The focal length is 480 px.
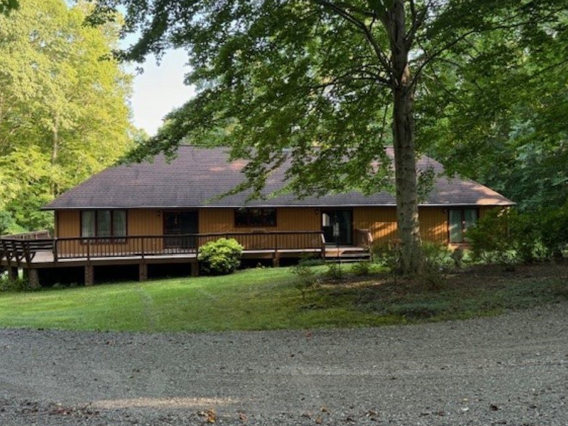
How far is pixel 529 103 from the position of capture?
13775 millimetres

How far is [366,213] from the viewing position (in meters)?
24.4

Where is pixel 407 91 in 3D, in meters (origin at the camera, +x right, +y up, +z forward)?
(3.17, 3.13, 12.27)

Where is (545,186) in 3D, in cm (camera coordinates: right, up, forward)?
(1716, 174, 3116)

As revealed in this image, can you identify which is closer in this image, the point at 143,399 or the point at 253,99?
the point at 143,399

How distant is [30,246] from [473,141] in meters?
16.5

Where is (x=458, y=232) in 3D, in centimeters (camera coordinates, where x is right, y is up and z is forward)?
(908, -102, 2478)

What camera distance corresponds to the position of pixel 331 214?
82.1 feet

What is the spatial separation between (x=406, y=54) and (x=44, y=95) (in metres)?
24.5

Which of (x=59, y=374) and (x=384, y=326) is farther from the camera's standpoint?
(x=384, y=326)

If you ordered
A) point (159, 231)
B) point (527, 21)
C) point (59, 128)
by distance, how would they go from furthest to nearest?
1. point (59, 128)
2. point (159, 231)
3. point (527, 21)

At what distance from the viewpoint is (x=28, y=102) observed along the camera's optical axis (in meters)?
29.2

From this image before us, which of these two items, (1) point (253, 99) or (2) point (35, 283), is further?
(2) point (35, 283)

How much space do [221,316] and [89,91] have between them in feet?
93.1

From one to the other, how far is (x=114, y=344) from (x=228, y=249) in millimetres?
11010

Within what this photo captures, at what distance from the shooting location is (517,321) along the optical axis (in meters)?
8.14

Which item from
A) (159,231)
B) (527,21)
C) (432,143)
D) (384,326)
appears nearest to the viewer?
(384,326)

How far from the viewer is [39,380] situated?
256 inches

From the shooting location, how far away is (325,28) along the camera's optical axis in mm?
12989

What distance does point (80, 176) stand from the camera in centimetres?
3375

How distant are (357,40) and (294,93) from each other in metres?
3.71

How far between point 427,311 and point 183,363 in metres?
4.86

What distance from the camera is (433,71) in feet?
47.3
